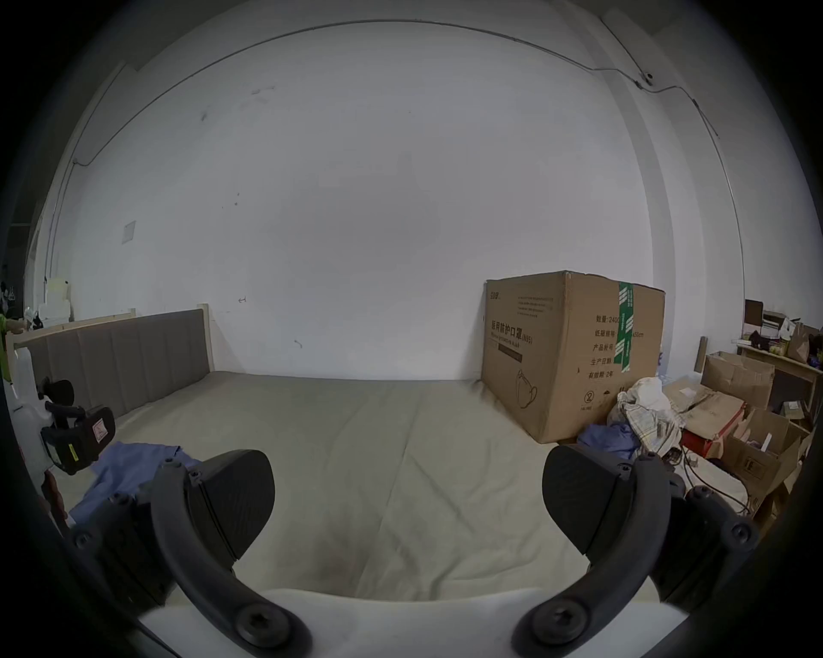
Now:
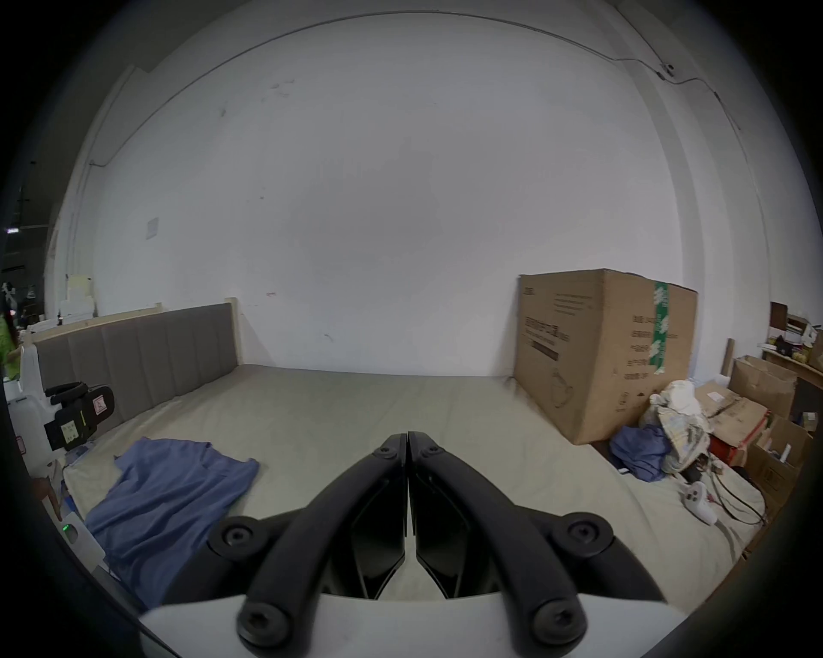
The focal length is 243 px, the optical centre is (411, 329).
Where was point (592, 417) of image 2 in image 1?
[557, 415]
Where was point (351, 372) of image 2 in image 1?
[320, 378]
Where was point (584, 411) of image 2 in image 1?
[548, 410]
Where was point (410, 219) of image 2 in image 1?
[378, 226]
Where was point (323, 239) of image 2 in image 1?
[292, 245]
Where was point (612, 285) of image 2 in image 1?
[573, 287]
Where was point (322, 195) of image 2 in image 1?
[293, 202]
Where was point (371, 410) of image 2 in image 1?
[338, 414]
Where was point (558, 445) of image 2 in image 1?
[523, 445]
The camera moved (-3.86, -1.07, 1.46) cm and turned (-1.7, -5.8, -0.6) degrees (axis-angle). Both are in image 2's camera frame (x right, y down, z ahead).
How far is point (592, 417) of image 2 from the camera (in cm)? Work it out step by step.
Match in image 1: (557, 415)
Lens distortion: too large to triangulate
Depth ≈ 54.3 cm
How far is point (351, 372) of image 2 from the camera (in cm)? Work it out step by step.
Match in image 1: (320, 378)
Lens distortion: small
Corrected for the turn = (320, 378) rotated by (1.7, 5.8, 0.6) degrees = (347, 368)
Disparity in x = 347 - 351 = -4 px, too small to triangulate
Depth ≈ 117.4 cm
